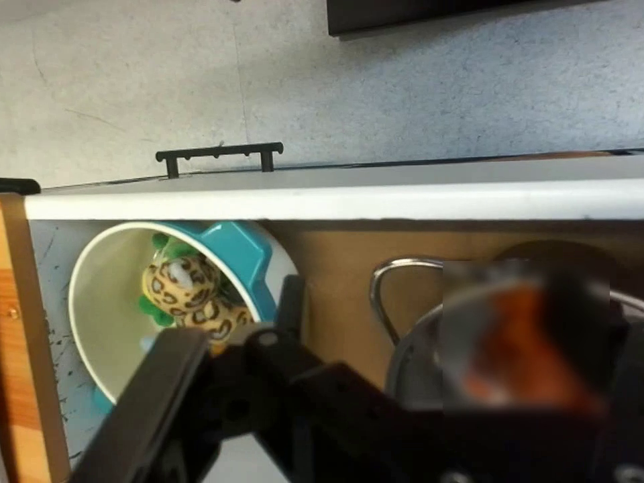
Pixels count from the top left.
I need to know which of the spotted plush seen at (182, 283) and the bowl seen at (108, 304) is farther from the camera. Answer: bowl
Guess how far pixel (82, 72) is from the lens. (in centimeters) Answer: 97.4
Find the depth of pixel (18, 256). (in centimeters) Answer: 26.0
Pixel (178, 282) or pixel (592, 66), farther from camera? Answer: pixel (592, 66)
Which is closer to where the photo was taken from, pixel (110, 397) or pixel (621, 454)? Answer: pixel (621, 454)
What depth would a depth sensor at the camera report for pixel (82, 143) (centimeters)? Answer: 101.0
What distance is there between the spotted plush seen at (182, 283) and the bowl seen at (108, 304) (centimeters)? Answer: 8.3
